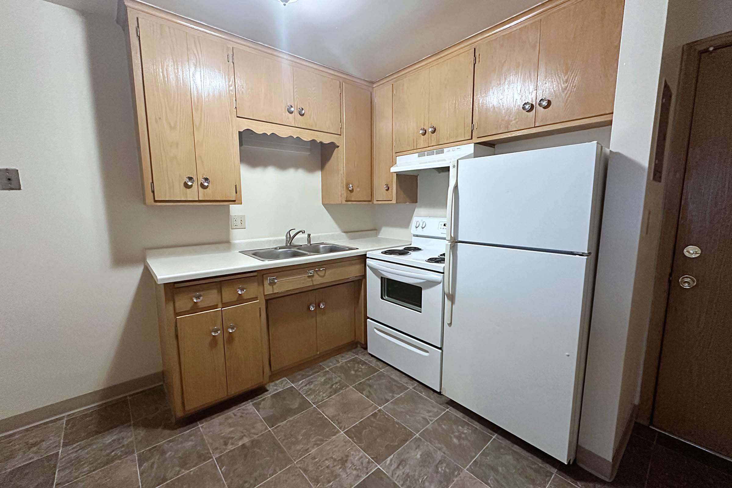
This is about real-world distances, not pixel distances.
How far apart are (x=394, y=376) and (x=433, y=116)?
1.96 meters

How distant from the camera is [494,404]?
1640 mm

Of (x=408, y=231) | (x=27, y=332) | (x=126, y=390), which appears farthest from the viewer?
(x=408, y=231)

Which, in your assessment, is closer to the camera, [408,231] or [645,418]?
[645,418]

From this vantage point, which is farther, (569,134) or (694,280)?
(569,134)

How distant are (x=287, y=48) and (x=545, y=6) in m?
1.61

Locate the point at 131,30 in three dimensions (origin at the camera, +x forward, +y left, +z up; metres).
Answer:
(1.62, 1.26, 1.14)

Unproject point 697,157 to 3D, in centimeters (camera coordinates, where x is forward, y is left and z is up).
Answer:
(150, -164, 43)

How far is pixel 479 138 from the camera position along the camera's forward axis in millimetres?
2035

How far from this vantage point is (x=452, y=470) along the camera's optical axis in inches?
57.1

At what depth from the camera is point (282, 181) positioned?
8.49 ft

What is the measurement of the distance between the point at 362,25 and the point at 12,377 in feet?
9.45

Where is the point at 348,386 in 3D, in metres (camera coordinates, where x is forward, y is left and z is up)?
(2.10, 0.12, -0.99)

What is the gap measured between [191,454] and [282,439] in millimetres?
446

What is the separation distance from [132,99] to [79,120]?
1.01 ft

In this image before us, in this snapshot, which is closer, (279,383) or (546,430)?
(546,430)

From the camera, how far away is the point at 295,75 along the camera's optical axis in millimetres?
2258

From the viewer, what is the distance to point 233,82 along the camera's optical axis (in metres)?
1.98

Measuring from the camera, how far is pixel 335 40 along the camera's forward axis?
202 centimetres

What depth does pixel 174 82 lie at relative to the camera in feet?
5.80

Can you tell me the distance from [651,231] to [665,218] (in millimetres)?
214

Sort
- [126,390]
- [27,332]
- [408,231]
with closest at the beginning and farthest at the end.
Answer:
[27,332] < [126,390] < [408,231]

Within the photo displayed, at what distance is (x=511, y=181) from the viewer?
4.90 feet
